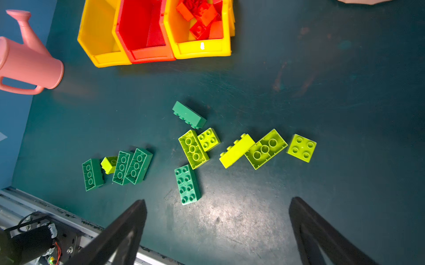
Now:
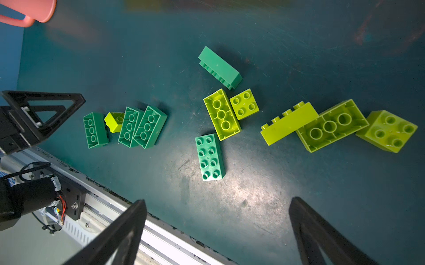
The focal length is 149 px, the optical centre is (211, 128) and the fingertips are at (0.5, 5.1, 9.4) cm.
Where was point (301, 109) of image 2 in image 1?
[243, 139]
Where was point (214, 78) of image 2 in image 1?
[185, 122]
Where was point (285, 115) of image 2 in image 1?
[234, 144]
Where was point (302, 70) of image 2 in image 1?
[245, 111]
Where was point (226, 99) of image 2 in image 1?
[195, 136]
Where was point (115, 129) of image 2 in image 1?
[110, 170]
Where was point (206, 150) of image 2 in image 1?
[183, 179]
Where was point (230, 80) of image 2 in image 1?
[195, 123]
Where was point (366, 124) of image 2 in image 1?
[286, 144]
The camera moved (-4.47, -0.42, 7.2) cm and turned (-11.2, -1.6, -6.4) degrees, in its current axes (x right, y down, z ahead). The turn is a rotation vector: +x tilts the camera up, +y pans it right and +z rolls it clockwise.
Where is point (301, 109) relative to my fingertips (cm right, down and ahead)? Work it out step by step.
Match in image 1: (243, 139)
Lens distortion: small
Without the rotation = (243, 139) rotated by (11.2, 1.6, 6.4) degrees = (248, 114)
Parallax in x = 248 − 301 = -53 px
Pixels from centre = 248 − 211 = 37 px
Depth = (focal length × move right − pixels from centre × move ahead) ÷ parallax = (149 × (-4.47) − 37 × 7.2) ÷ (-53) = (-666.03 − 266.4) ÷ (-53) = -932.43 ÷ (-53) = 17.6 cm
Right of the camera ≈ 10.7 cm
Down from the camera ≈ -2.0 cm
From the fingertips = (right, down, depth) − fingertips = (10.7, -2.0, 17.6) − (0.5, 5.1, 9.4) = (10.2, -7.1, 8.2) cm
Would closing now pinch that exact spot? no
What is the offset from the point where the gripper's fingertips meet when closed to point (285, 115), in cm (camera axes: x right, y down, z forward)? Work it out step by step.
Match in image 1: (234, 144)
Lens distortion: small
Without the rotation = (234, 144) rotated by (11.2, 1.6, 6.4) degrees = (238, 118)
Parallax in x = 238 − 285 = -47 px
Pixels from centre = 238 − 211 = 27 px
Depth = (focal length × move right − pixels from centre × move ahead) ÷ parallax = (149 × (-4.47) − 27 × 7.2) ÷ (-47) = (-666.03 − 194.4) ÷ (-47) = -860.43 ÷ (-47) = 18.3 cm
Right of the camera = (x − centre x) × depth ÷ focal length = (285 − 211) × 18.3 ÷ 149 = 9.1 cm
Down from the camera = (y − centre y) × depth ÷ focal length = (115 − 128) × 18.3 ÷ 149 = -1.6 cm
From the fingertips = (right, down, depth) − fingertips = (9.1, -1.6, 18.3) − (0.5, 5.1, 9.4) = (8.6, -6.7, 8.9) cm
Would closing now pinch that exact spot? no
